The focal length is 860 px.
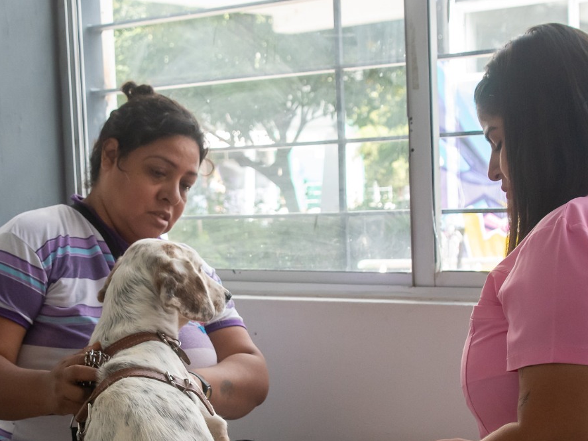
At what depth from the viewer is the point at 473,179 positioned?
239cm

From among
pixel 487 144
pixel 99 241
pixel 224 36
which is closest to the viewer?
pixel 99 241

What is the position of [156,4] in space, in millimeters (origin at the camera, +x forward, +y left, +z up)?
(2985, 474, 744)

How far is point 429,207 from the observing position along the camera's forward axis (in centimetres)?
239

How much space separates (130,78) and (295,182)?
2.54 feet

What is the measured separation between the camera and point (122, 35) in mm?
3049

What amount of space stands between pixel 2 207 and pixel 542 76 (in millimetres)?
1914

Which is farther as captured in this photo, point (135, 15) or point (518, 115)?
point (135, 15)

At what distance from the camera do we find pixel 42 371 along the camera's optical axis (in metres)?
1.58

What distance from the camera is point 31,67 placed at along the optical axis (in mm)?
2905

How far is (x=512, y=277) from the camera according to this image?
122 cm

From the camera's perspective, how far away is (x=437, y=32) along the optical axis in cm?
240

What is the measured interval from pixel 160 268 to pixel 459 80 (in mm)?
1168

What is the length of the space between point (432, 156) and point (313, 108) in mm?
452

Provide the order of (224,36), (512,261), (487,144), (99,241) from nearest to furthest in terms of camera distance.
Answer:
(512,261)
(99,241)
(487,144)
(224,36)

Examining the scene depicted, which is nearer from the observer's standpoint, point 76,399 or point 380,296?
point 76,399

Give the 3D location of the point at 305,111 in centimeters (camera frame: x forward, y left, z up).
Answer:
(268, -3, 33)

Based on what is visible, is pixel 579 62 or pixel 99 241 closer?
pixel 579 62

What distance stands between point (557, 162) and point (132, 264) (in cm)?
78

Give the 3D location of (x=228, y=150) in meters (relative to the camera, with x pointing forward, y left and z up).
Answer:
(2.83, 0.22, 0.23)

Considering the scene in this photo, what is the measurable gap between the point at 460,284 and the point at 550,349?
4.05 ft

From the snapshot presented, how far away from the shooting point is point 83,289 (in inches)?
70.5

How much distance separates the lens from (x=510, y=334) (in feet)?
3.88
